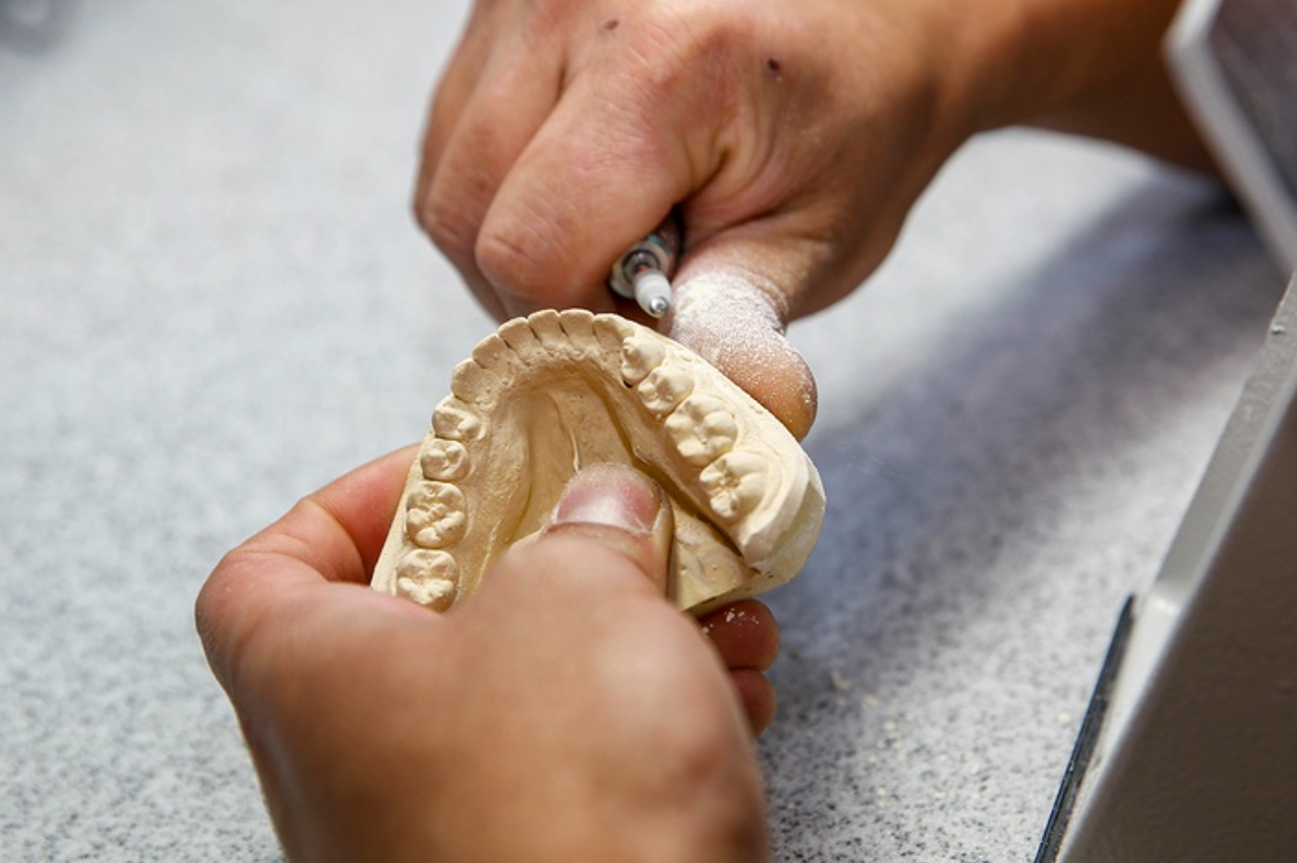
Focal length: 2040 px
The scene depth at the dental plaster cast near x=602, y=421 is 328 millimeters.
Between point x=786, y=109 and point x=124, y=484, the one that comes first in depth is point x=786, y=109.
The z-distance from the camera to point x=1011, y=709 is 350 millimeters.
Point x=1163, y=467 appears at a camera distance of 410 millimeters.
The Euclidean distance from point x=786, y=109 to the dental plaster cast near x=602, y=421 measures 67 millimeters.
